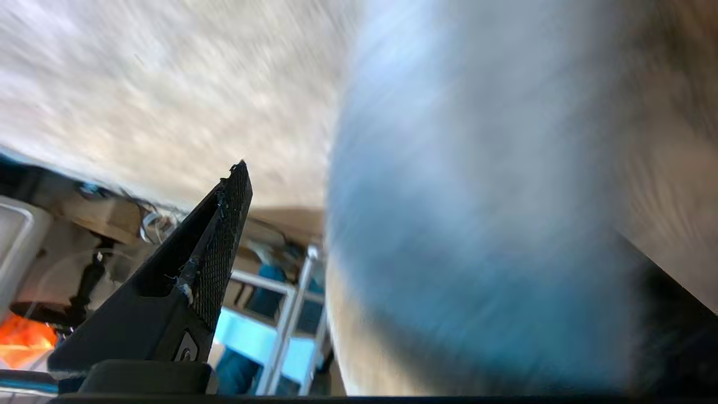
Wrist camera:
Query: Give me the range from the camera to point (202, 157).
Result: 53.3cm.
Query: Point (297, 322) further away than point (115, 154)? Yes or no?
Result: Yes.
Query: 72cm — is point (137, 252) closer than that to the camera? Yes or no?
Result: No.
Query: Compare point (96, 276) with point (274, 31): which one is closer to the camera?
Result: Point (274, 31).
